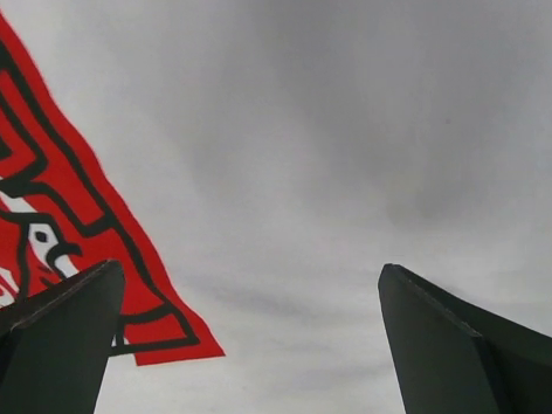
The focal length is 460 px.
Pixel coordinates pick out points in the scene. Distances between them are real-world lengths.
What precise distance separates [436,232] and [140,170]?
4.86 inches

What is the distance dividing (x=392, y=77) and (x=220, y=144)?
69mm

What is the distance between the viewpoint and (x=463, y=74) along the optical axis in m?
0.139

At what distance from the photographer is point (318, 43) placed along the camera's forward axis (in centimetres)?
14.8

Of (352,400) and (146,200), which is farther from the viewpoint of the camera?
(352,400)

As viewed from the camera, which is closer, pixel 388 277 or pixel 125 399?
pixel 388 277

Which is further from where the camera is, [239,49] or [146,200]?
[146,200]

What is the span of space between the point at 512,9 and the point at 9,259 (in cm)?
27.5

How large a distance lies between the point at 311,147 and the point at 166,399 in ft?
0.672

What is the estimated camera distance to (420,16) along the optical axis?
13.5 centimetres

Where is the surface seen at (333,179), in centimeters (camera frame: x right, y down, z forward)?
(2.1, -1.0, 17.0)

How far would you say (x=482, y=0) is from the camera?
0.128 metres

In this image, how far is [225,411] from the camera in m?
0.271

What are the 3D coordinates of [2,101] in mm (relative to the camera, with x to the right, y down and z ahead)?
(-125, -48, 204)

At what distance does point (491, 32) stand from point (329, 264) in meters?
0.102

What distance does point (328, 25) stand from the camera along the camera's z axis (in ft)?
0.472

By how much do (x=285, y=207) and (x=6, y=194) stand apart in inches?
6.16

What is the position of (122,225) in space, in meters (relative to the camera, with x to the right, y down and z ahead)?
(-0.075, 0.009, 0.219)

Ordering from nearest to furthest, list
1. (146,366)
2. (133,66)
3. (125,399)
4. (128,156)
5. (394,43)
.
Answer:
(394,43)
(133,66)
(128,156)
(146,366)
(125,399)

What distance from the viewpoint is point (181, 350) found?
10.02 inches

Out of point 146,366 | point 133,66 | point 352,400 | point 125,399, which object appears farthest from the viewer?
point 125,399

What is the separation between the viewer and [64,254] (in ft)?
0.801

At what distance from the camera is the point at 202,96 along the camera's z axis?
170 mm
